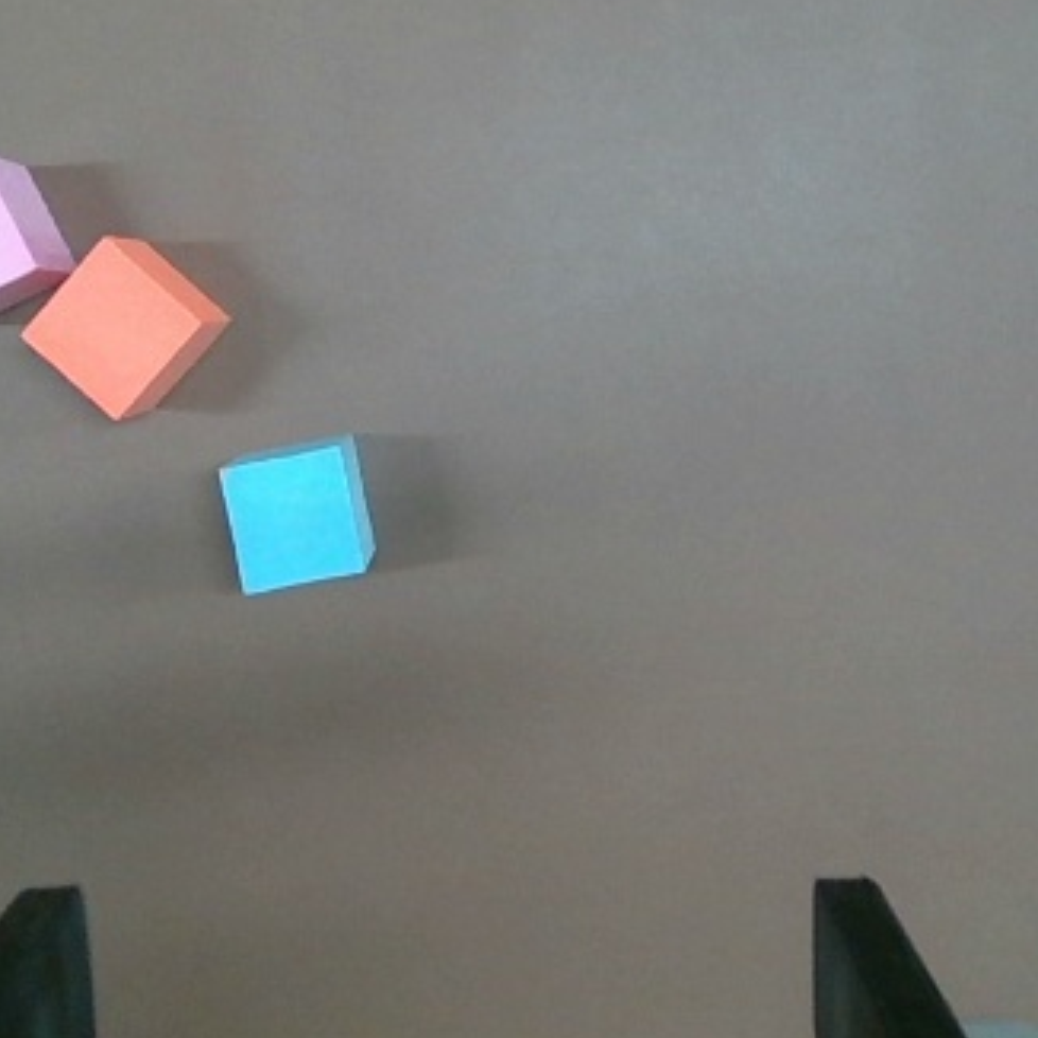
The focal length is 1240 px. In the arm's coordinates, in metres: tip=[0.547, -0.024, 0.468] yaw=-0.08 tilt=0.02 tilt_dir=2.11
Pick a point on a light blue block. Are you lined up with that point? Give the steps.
Light blue block: at (291, 517)
Where the gripper would land: (519, 478)
Gap right in the picture ≈ -0.106 m
Gap up in the picture ≈ -0.010 m
Picture right, in the arm's axes = (cos(yaw), sin(yaw)) = (cos(-0.08), sin(-0.08)) = (0.997, -0.080)
Picture up, in the arm's axes = (-sin(yaw), cos(yaw)) = (0.080, 0.997)
Move = gap right × picture right + gap up × picture up = -0.106 × (0.997, -0.080) + (-0.010) × (0.080, 0.997) = (-0.106, -0.001) m
Target = tip + move = (0.547, -0.024) + (-0.106, -0.001) = (0.441, -0.025) m
Length of the move = √((-0.106)² + (-0.001)²) = 0.106 m
Lined up (within 0.02 m)? 0.106 ≥ 0.02, so no
